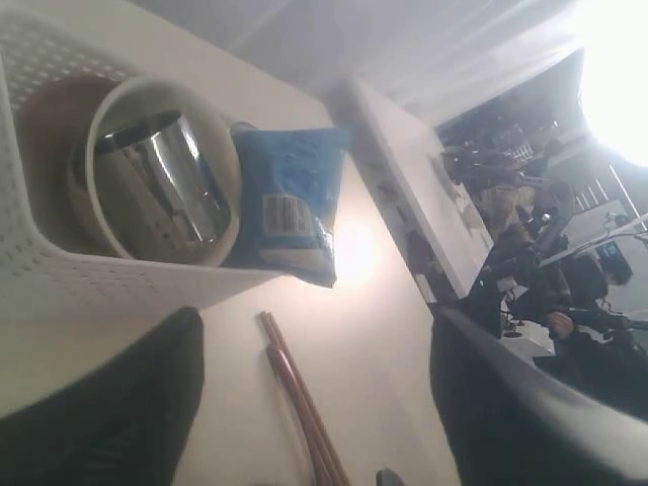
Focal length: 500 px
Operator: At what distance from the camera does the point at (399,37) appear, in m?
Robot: 1.424 meters
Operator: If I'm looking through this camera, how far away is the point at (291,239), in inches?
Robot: 13.2 inches
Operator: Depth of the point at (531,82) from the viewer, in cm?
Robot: 270.5 centimeters
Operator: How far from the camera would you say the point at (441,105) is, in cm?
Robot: 229.7 centimeters
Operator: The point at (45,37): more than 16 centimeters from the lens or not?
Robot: yes
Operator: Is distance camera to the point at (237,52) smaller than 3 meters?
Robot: yes
